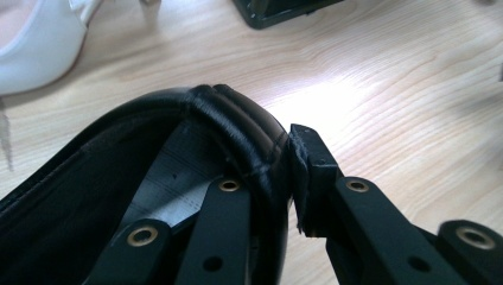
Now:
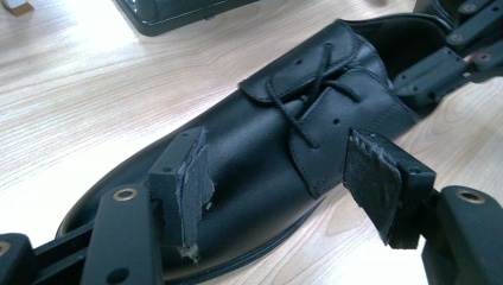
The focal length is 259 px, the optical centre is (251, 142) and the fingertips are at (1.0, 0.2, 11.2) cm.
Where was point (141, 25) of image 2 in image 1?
[250, 19]
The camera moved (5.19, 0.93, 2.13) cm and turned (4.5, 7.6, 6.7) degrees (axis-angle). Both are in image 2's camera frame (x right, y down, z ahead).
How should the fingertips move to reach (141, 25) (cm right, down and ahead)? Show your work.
In image 1: (250, 19)
Lens distortion: small
With the camera's turn undone = (250, 19) rotated by (-4.5, -7.6, -6.7) degrees = (203, 45)
Shift in x = 203 − 141 = 62 px
Pixels from centre = 203 − 251 = -48 px
Depth = (focal length × move right − pixels from centre × move ahead) ÷ shift = (259 × 5.19 − (-48) × 2.13) ÷ 62 = (1344.21 − (-102.24)) ÷ 62 = 1446.45 ÷ 62 = 23.3 cm
Right of the camera ≈ -10.0 cm
Down from the camera ≈ -10.6 cm
Offset = (right, down, depth) − fingertips = (-10.0, -10.6, 23.3) − (1.0, 0.2, 11.2) = (-11.0, -10.8, 12.1) cm
If I closed now, would that point be between the fingertips? no
